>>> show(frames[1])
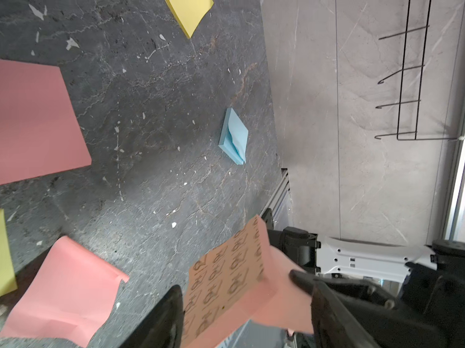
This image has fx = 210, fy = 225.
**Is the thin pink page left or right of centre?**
Left.

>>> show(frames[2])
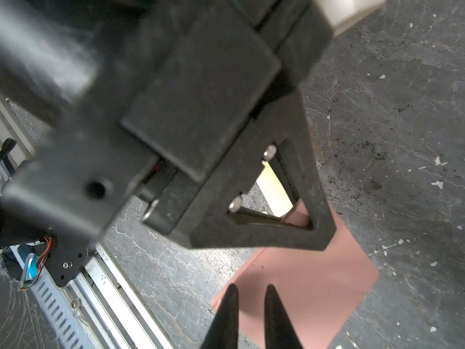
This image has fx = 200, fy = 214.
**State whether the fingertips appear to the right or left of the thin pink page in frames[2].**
Left.

